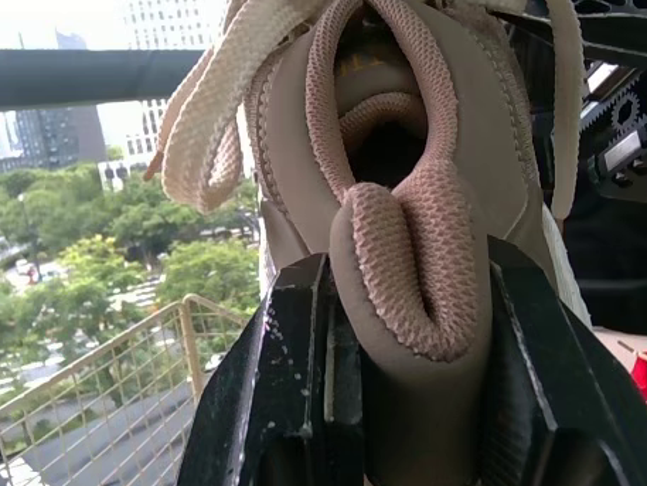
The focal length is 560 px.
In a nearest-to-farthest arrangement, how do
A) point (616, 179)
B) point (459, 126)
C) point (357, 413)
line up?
point (357, 413) < point (459, 126) < point (616, 179)

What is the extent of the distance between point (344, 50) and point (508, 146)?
3.6 cm

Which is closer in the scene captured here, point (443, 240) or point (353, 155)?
point (443, 240)

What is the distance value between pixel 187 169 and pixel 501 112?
0.064m

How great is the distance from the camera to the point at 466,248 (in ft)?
0.220

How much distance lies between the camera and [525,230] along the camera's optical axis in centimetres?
10.2

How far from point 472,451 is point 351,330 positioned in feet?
0.072

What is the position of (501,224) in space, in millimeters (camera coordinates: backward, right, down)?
(-93, 30, -3)

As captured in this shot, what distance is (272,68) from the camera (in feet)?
0.346

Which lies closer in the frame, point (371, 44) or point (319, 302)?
point (319, 302)

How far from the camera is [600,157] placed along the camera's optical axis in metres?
0.204

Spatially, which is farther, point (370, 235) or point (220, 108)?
point (220, 108)

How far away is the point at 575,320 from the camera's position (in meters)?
0.064

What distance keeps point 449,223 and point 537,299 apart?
14mm

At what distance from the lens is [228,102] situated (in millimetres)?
109

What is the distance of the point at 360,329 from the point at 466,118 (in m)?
0.045

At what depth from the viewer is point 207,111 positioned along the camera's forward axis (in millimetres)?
111

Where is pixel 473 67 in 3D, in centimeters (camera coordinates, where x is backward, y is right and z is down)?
(-9.7, 2.7, -3.1)

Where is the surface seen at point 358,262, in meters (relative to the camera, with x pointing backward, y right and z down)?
(-0.067, 0.004, 0.002)

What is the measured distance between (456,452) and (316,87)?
0.062 meters

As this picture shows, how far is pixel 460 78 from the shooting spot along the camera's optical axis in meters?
0.094

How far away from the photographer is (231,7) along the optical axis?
11.4cm

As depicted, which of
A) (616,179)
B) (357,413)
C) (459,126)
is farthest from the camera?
(616,179)
